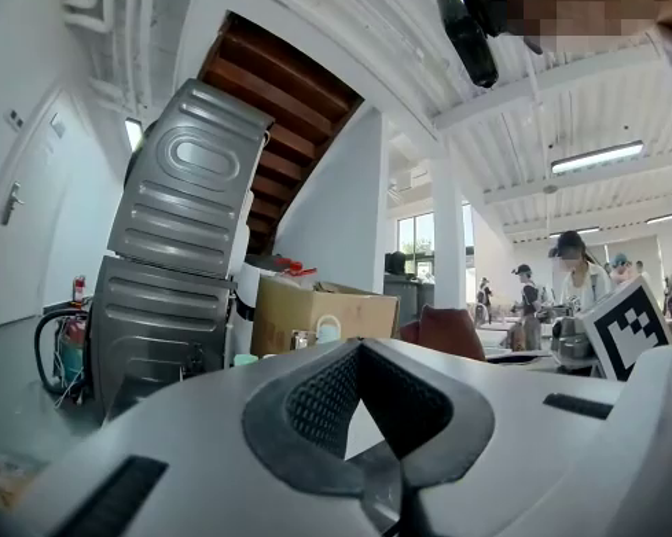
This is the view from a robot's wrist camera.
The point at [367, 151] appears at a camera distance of 5 ft.
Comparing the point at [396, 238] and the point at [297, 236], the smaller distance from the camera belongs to the point at [297, 236].
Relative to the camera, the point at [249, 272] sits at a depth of 5 ft.
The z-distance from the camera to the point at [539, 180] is 7 ft.
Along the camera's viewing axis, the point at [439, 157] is 6 ft out.
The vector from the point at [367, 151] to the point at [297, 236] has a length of 4 ft.
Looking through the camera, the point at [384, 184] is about 5 ft away.
